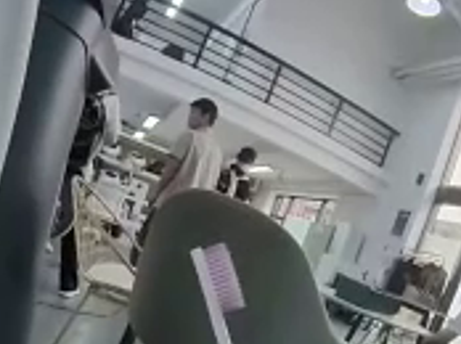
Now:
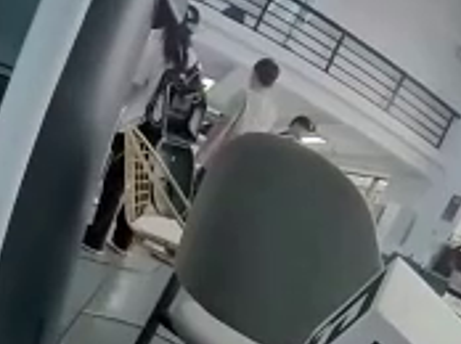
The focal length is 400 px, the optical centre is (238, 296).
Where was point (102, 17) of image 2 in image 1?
[37, 88]
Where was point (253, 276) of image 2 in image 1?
[204, 324]
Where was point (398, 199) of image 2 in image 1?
[348, 219]
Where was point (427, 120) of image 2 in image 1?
[368, 140]
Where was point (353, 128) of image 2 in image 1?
[298, 154]
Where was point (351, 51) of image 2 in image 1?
[289, 80]
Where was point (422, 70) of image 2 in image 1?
[359, 92]
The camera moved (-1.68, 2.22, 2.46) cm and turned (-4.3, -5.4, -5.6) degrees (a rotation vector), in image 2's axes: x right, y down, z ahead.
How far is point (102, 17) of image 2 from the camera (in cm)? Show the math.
In image 1: (37, 88)
Lens distortion: too large to triangulate
Depth: about 38.1 cm
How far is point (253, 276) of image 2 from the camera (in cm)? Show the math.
In image 1: (204, 324)
Lens distortion: small
Without the rotation = (204, 324) rotated by (4.3, 5.4, 5.6) degrees = (241, 292)
Disparity in y = 292 - 276 = 16 px
Pixels from centre = 292 - 296 = -4 px
Depth = (focal length * move down - pixels from centre * move ahead) / disparity = (400 * 2.22 - (-4) * 2.46) / 16 = (888 - (-9.84)) / 16 = 897.84 / 16 = 56.1 cm
